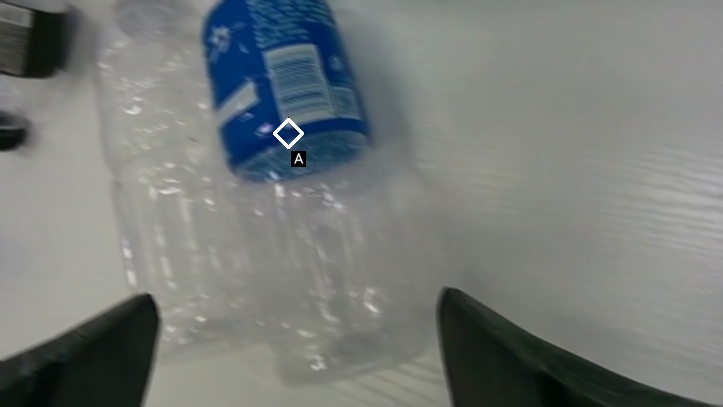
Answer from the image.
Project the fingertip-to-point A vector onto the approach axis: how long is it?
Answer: 0.082m
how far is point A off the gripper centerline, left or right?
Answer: 0.005m left
